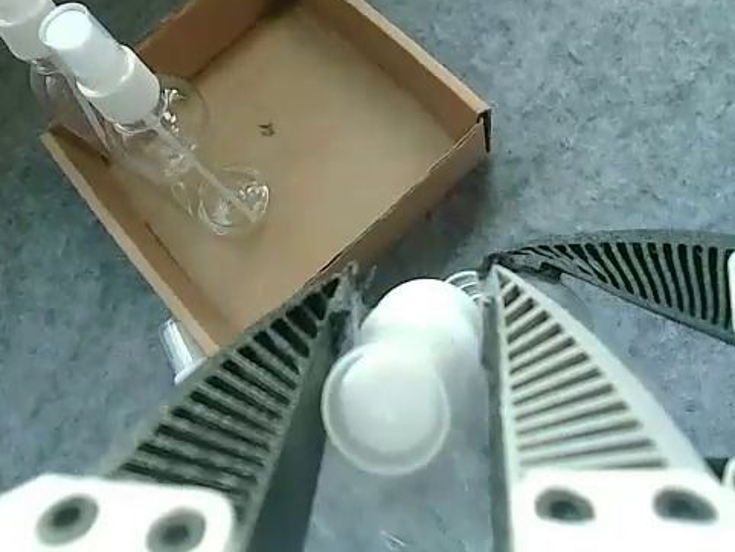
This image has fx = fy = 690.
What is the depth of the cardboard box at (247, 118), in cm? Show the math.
Actual span ≈ 15.2 cm
Edges: (161, 23), (372, 256)
Apparent span = √((372 - 161)² + (256 - 23)²) = 314 px
Distance from the camera = focal length × actual span / apparent span = 690 × 15.2 / 314 = 33.4 cm
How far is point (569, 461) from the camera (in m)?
0.09
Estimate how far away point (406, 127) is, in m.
0.33
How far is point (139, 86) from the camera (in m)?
0.28
